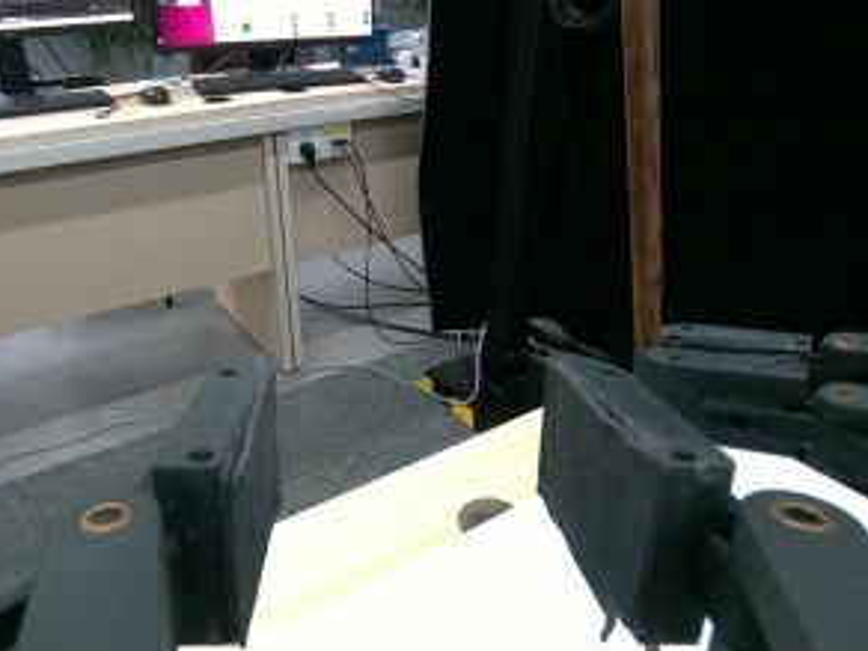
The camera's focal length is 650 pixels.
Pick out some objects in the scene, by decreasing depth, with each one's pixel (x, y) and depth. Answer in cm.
black keyboard: [254, 81]; 164.6 cm
wooden pole: [649, 93]; 14.4 cm

